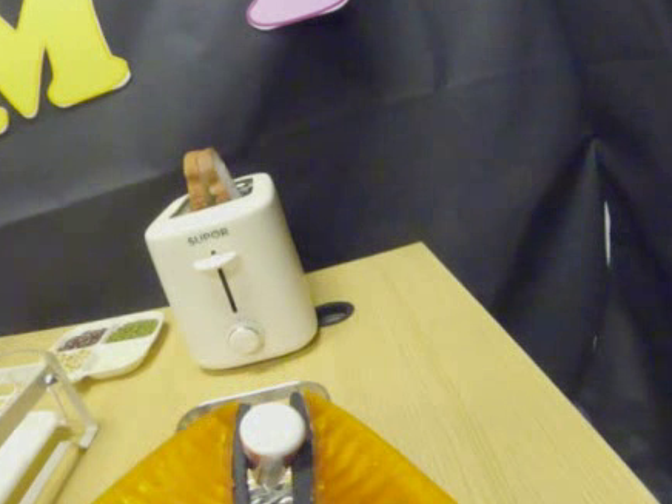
The estimated width of the white toaster at (222, 247) is 12.5 cm.
The picture puts the white toaster at (222, 247) at a depth of 41.6 cm.
